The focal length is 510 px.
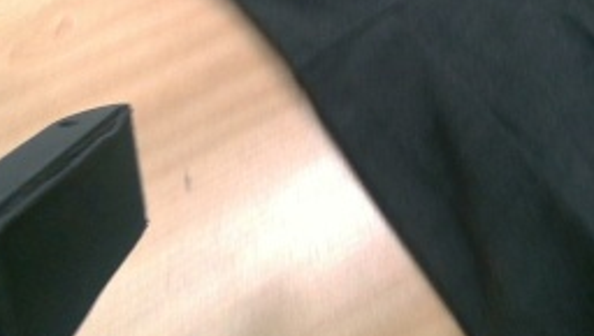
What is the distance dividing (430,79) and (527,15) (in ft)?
0.170

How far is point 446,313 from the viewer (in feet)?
0.530

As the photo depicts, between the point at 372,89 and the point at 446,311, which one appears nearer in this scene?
the point at 446,311

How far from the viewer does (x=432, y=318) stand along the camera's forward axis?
0.161 metres

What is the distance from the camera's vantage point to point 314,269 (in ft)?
0.559

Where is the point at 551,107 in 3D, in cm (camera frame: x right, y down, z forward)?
(9.6, -2.3, 18.0)

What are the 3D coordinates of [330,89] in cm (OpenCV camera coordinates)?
(1.3, -3.0, 19.1)

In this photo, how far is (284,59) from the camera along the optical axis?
19.9cm

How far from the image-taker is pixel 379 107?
0.613 ft

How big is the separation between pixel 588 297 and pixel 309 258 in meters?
0.092

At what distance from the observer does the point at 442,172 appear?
177mm

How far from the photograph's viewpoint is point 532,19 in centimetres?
19.3

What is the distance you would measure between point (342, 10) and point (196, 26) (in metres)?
0.060

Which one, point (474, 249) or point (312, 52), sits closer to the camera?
point (474, 249)

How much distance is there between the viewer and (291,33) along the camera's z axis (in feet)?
0.658

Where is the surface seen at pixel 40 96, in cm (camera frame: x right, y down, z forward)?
(-9.8, -2.8, 20.4)

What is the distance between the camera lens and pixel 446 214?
172 mm

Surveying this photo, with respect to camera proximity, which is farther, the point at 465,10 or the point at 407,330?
the point at 465,10

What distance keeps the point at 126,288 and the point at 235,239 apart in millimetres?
38

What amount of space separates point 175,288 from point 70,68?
0.326 feet

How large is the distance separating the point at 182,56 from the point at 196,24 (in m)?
0.016
